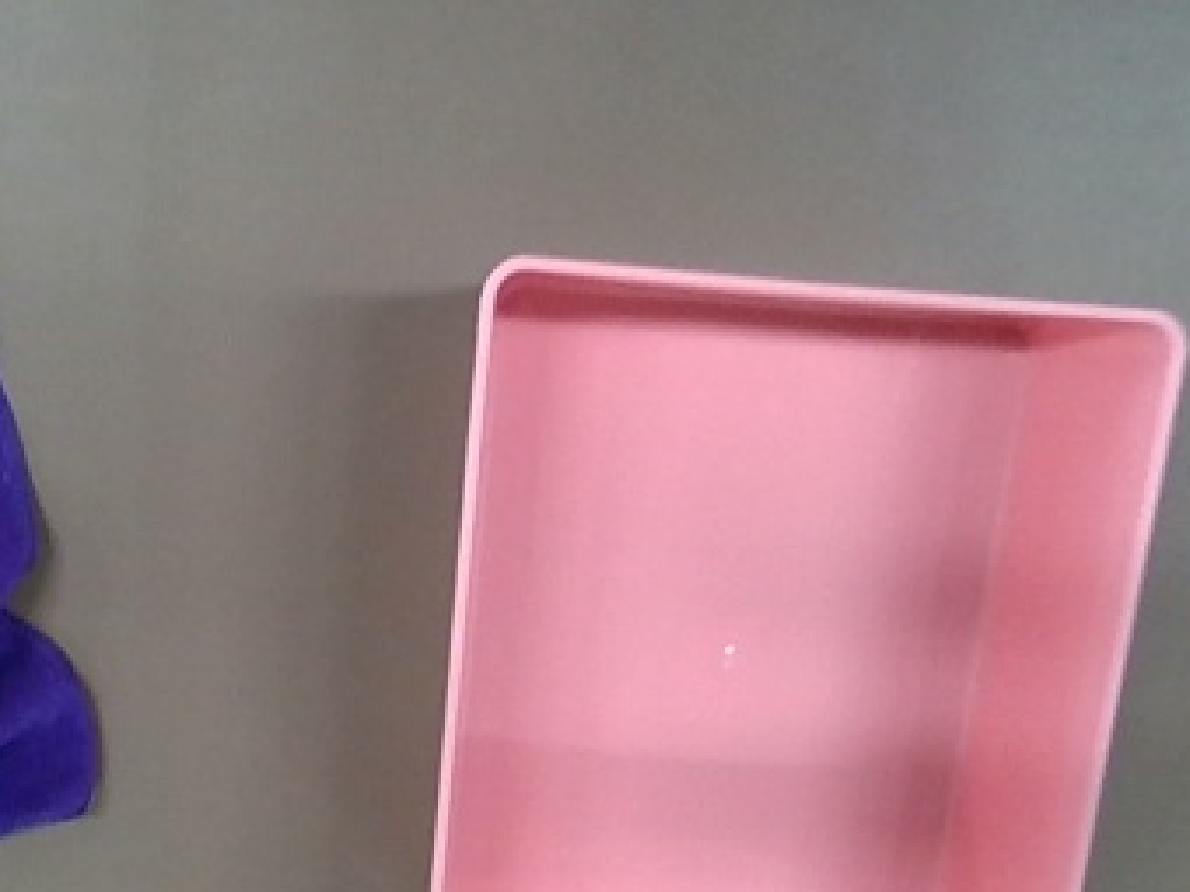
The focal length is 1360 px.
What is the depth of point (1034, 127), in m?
0.537
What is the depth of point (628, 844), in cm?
59.4
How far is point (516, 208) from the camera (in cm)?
54.6
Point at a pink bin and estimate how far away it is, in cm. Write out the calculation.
Location: (810, 540)
Edges: (452, 677), (1107, 735)
Size in pixels = √((1107 - 452)² + (735 - 677)²) = 658 px
Actual size ≈ 25.5 cm
Distance = focal length × actual size / size in pixels = 1360 × 25.5 / 658 = 52.7 cm
